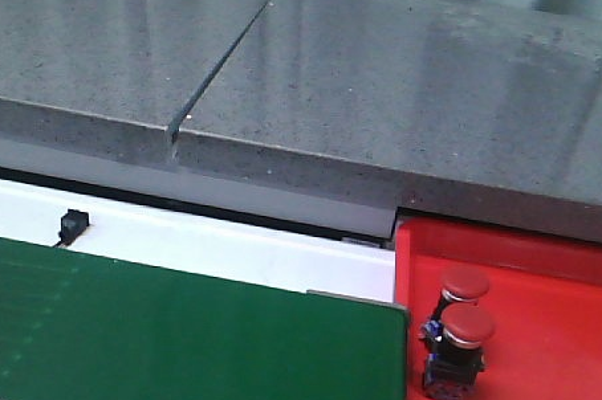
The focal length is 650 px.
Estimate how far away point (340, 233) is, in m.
0.664
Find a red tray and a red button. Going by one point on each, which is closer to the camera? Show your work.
Red tray: at (601, 343), depth ≈ 57.3 cm
Red button: at (466, 281), depth ≈ 49.8 cm
Depths: 49.8 < 57.3
Answer: red button
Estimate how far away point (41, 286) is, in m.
0.459
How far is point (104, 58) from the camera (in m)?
0.716
